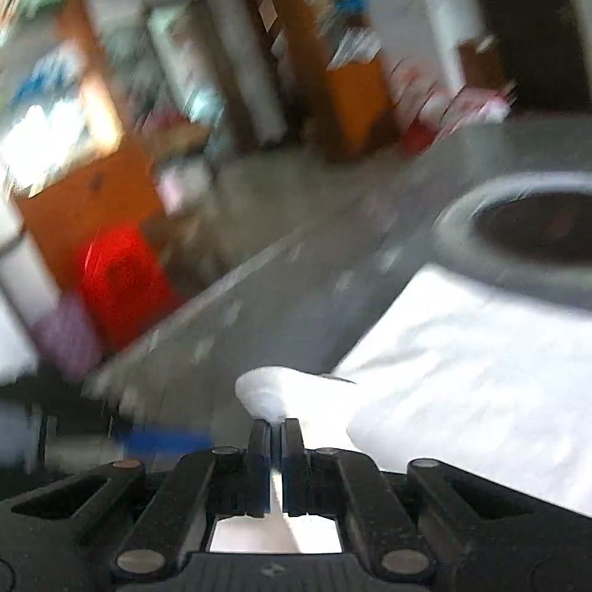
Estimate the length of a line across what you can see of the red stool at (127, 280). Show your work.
Real span ≈ 37.4 cm
Edge pixels: (87, 306), (158, 261)
Span in pixels = √((158 − 87)² + (306 − 261)²) = 84 px
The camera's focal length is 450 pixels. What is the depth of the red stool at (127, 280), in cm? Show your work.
Depth = focal length × real span / span in pixels = 450 × 37.4 / 84 = 200.4 cm
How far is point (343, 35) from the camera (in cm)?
326.9
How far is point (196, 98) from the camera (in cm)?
430.2
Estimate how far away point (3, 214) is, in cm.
164.5
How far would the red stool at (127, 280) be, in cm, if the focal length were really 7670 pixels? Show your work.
Depth = focal length × real span / span in pixels = 7670 × 37.4 / 84 = 3415.0 cm
